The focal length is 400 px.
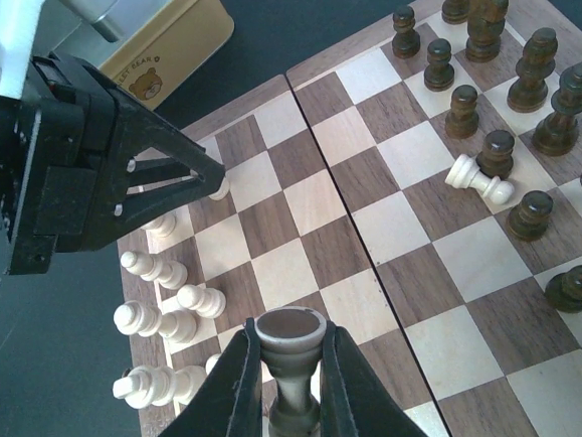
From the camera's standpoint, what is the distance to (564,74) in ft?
0.489

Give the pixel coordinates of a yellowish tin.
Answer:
(137, 25)

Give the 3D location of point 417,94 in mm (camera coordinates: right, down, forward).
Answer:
(69, -68, 216)

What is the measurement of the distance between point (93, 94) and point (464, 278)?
0.167 metres

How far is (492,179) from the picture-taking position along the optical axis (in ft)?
0.580

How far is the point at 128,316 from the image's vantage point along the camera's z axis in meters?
0.170

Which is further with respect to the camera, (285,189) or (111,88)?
(285,189)

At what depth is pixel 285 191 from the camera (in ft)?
0.727

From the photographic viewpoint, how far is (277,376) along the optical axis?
8.7cm

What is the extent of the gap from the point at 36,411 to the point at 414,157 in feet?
0.940

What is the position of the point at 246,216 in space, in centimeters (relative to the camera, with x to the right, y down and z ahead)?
(-2.5, -0.1, 22.5)

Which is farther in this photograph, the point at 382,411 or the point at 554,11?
the point at 554,11

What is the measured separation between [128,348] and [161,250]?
0.227 ft

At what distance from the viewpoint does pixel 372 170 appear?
0.209 meters

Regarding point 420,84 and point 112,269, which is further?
point 112,269

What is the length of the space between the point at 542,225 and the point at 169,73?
275mm

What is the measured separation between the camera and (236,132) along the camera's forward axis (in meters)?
0.250

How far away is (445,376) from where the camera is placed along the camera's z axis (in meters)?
0.164
